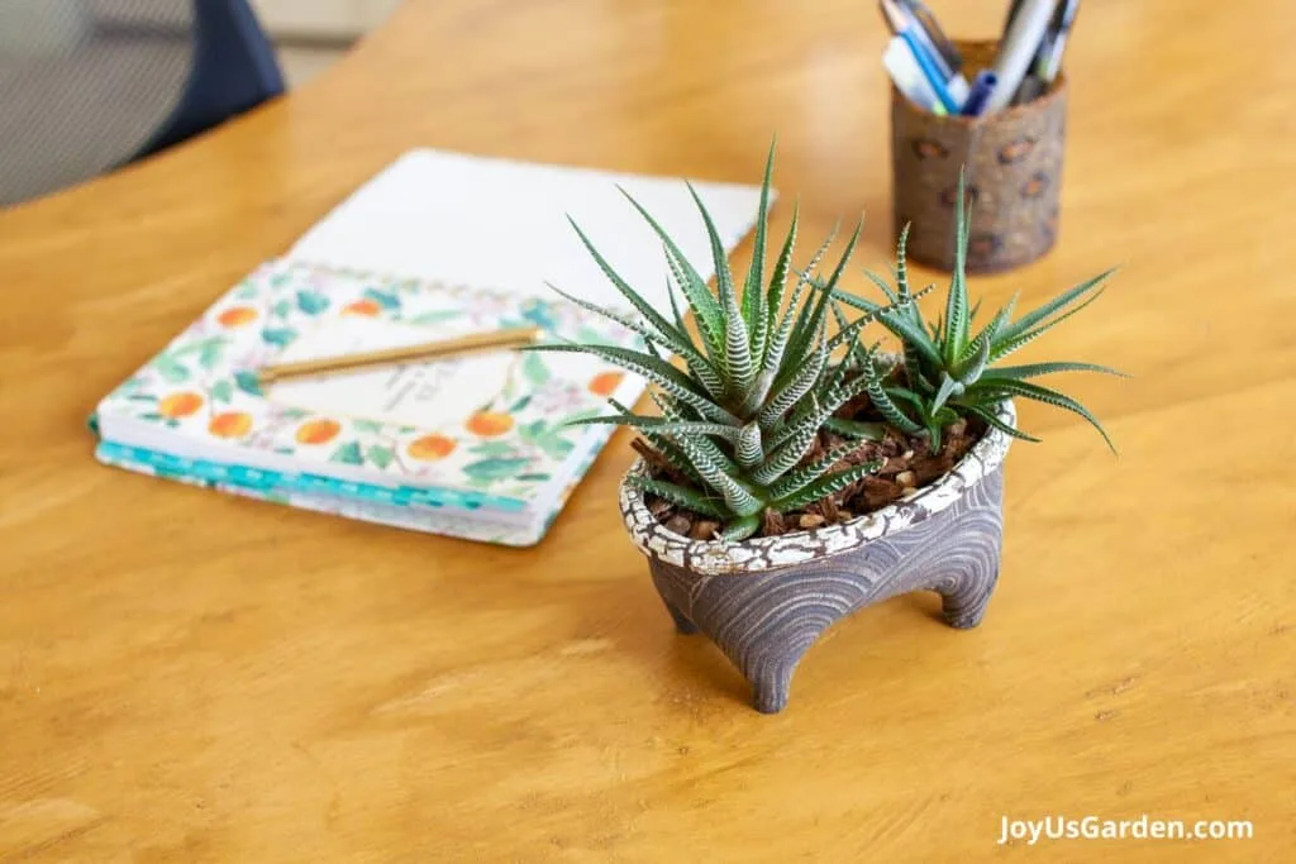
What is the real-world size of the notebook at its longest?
309 mm.
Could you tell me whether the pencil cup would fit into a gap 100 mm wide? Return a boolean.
True
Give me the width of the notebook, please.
169 mm.
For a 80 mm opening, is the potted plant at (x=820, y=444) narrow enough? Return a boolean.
False
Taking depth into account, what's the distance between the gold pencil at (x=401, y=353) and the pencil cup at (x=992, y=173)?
278 mm.
